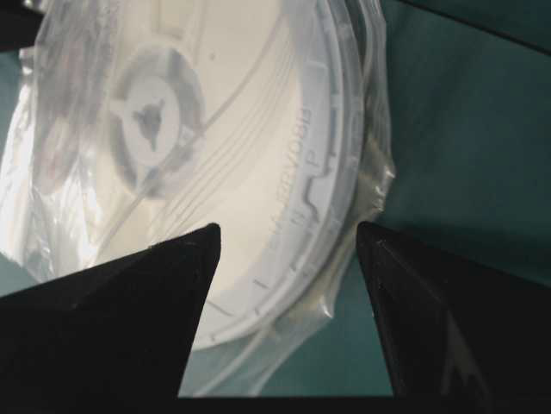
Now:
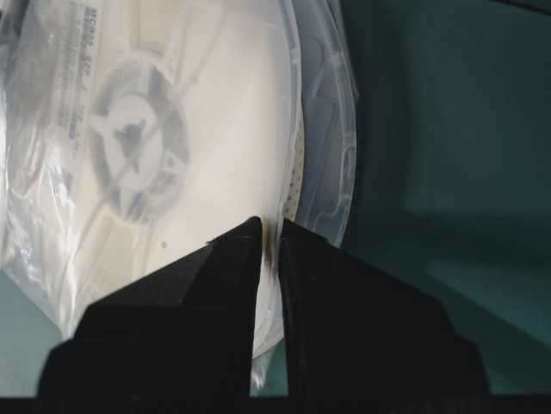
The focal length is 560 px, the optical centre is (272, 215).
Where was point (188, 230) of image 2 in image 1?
[239, 253]
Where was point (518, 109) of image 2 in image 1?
out of view
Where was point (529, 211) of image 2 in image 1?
out of view
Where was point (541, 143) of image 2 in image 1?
out of view
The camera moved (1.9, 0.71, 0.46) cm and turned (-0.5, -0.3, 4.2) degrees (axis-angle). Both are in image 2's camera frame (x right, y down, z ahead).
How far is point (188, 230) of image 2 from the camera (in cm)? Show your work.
In image 1: (239, 253)
Lens distortion: small
Corrected for the turn = (239, 253) rotated by (0.5, 0.3, -4.2) degrees = (245, 250)
Parallax in x = 245 − 188 = 57 px
Pixels from centre = 245 − 272 = -27 px
Depth = (focal length × move right − pixels from centre × move ahead) / parallax = (560 × 1.9 − (-27) × 0.46) / 57 = (1064 − (-12.42)) / 57 = 1076.42 / 57 = 18.9 cm
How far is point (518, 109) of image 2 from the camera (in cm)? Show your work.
In image 1: out of view, so can't triangulate
Estimated depth ≈ 12.8 cm
